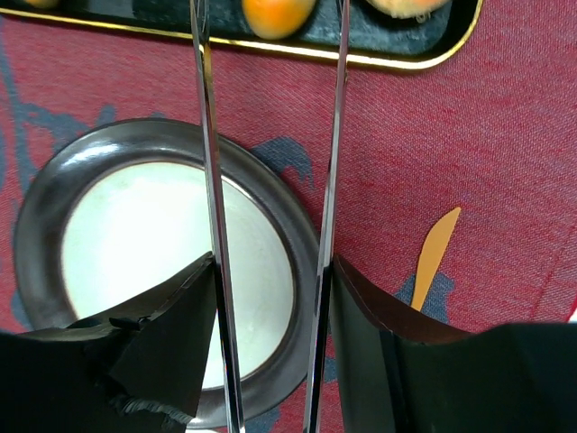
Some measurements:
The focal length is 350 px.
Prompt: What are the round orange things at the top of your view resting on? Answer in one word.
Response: Tray

Prompt: Guess how far pixel (0, 317) is from the lens. In metres, please.
Response: 0.293 m

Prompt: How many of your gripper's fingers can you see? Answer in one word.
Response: Two

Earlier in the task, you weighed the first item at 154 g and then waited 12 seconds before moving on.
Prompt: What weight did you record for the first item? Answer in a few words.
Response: 154 g

Prompt: Find the distance between pixel (96, 288) and the orange knife near (435, 255). In metres, please.
Response: 0.246 m

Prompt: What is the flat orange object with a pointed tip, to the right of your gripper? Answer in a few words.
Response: A toy-like knife

Prompt: Pixel (0, 317) and the dark-rimmed plate near (36, 207): distance (metres)?
Response: 0.128 m

